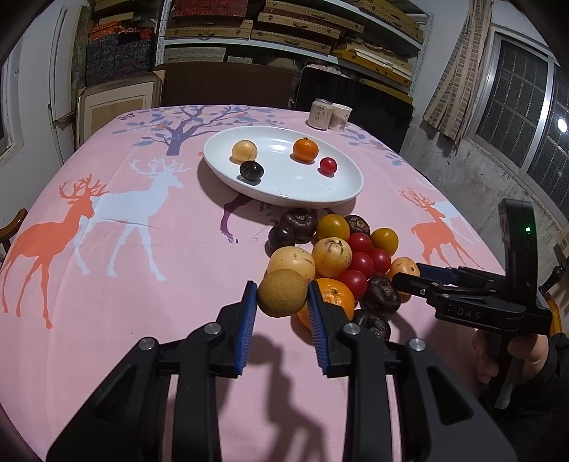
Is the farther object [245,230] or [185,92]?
[185,92]

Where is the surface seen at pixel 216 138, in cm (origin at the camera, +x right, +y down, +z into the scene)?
(-10.9, -16.2, 33.4)

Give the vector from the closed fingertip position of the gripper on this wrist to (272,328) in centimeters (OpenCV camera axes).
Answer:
(-0.7, 4.2, 3.7)

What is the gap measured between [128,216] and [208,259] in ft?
0.393

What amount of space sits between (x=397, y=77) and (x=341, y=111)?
1274 millimetres

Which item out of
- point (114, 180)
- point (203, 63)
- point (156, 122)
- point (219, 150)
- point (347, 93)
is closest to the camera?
point (114, 180)

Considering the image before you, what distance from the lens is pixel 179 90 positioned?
3.376 feet

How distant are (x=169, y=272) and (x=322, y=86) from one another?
1.437 meters

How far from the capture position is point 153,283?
16.7 cm

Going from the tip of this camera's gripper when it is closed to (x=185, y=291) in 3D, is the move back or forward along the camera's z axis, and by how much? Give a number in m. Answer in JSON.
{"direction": "forward", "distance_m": 0.041}

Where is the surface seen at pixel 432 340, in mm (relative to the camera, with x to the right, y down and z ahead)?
(165, 116, 175)

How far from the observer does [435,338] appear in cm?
17.7

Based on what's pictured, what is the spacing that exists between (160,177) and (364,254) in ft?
0.955

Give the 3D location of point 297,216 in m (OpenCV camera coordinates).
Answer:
(0.019, -0.021, 0.250)

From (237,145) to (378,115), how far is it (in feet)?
5.013

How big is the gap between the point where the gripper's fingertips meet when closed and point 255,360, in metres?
0.064

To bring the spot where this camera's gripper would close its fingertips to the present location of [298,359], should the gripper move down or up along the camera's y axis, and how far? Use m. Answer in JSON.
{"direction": "down", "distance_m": 0.063}

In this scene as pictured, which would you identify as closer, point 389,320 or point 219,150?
point 389,320

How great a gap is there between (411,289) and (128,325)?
24.8 cm

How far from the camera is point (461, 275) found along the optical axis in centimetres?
17.9

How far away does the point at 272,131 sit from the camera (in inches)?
16.22

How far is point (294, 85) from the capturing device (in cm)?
121.1

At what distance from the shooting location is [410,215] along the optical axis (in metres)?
0.351

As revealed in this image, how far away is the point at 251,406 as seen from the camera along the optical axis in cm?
11.7

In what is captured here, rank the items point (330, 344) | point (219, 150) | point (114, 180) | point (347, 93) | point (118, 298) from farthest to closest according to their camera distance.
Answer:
point (347, 93)
point (219, 150)
point (114, 180)
point (118, 298)
point (330, 344)

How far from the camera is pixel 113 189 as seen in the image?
23.4 centimetres
